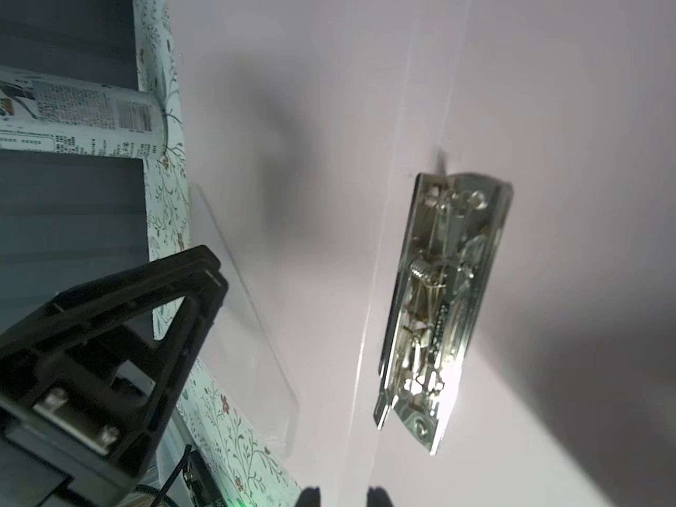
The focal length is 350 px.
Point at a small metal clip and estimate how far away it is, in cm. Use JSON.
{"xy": [461, 203], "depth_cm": 12.0}
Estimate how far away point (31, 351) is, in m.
0.117
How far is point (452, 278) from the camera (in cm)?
12.9
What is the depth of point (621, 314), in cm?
9.1
